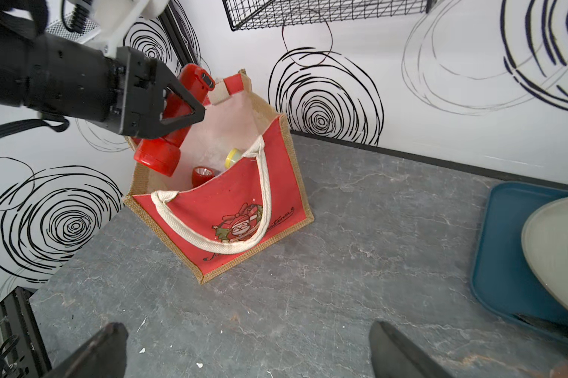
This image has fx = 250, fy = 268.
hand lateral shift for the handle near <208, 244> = Left: 6.0 cm
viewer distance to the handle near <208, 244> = 35.2 cm
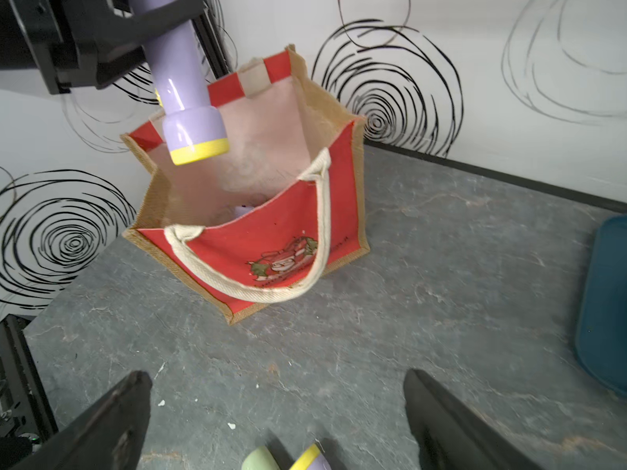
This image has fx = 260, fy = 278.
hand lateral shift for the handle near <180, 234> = Left: 8.6 cm
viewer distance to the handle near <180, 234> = 22.6 cm
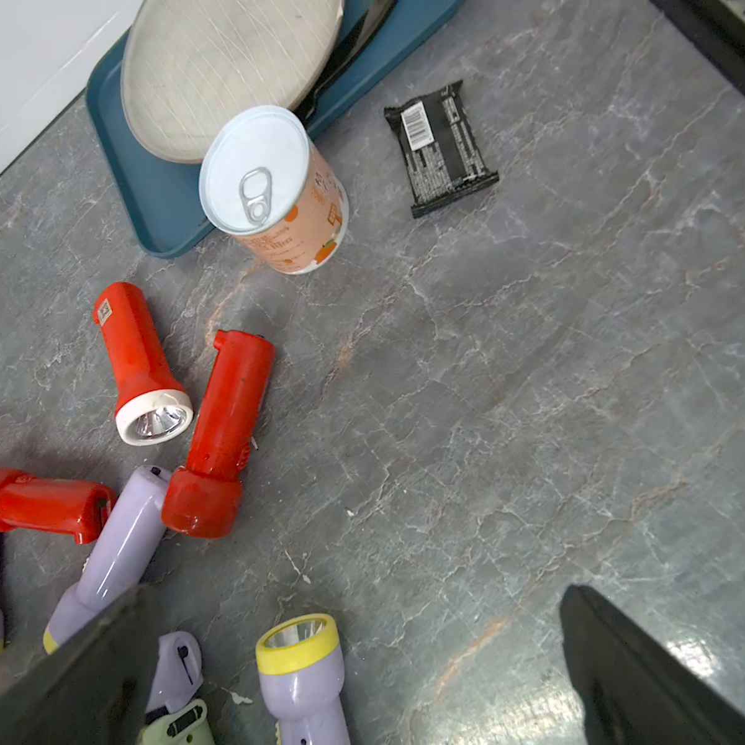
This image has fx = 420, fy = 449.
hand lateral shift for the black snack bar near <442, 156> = Right: 4.7 cm
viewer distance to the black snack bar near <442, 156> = 25.7 cm
